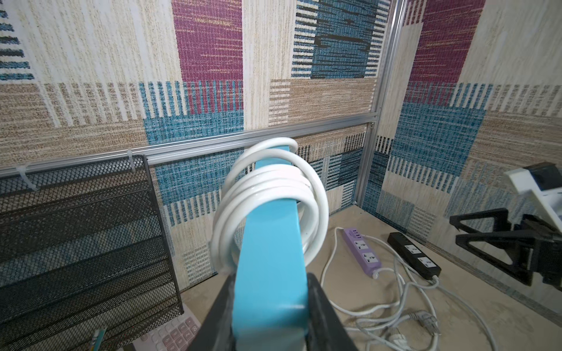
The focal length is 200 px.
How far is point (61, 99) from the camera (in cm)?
27.7
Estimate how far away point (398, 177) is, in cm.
76.7
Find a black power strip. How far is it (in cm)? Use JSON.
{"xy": [416, 259], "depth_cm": 59.3}
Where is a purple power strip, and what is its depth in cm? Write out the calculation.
Pixel: (369, 262)
Opposite edges: (348, 228), (374, 269)
Size in pixels = sqrt((374 - 348)^2 + (269 - 228)^2) = 49 px
True size ≈ 15.0 cm
Depth = focal length * true size / size in pixels = 200 * 15.0 / 49 = 61.2 cm
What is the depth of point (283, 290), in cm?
7.9
